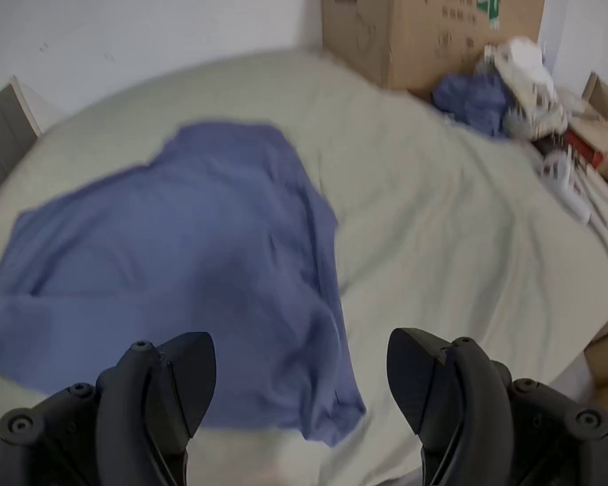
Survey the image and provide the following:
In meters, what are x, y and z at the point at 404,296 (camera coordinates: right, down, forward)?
(0.093, 0.050, 0.220)

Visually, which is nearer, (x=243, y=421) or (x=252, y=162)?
(x=243, y=421)

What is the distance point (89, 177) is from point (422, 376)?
0.58 m

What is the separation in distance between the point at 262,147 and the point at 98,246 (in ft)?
0.88

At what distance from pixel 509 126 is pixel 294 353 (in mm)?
543

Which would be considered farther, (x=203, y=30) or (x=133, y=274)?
(x=203, y=30)

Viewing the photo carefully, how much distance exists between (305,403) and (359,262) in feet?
0.46

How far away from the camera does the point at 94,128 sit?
0.53 metres

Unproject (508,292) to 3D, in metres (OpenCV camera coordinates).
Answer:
(0.214, 0.057, 0.205)

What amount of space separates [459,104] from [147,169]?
60.1 centimetres

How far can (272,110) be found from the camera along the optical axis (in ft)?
1.44

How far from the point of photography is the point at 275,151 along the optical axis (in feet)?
1.06

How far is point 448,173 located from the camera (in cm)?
31.4

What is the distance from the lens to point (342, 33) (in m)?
0.62

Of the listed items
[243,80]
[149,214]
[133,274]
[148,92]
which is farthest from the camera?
[148,92]

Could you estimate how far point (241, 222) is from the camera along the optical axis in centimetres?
27.3

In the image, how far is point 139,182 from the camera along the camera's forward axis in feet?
1.05

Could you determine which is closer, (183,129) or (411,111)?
(183,129)

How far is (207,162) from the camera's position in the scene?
323mm

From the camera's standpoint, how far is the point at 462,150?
344 millimetres

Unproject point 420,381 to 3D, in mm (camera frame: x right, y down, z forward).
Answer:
(44, 54, 82)

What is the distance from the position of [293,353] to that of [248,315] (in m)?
0.05

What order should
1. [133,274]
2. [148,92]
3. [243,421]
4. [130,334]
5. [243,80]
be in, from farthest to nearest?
[148,92]
[243,80]
[133,274]
[130,334]
[243,421]
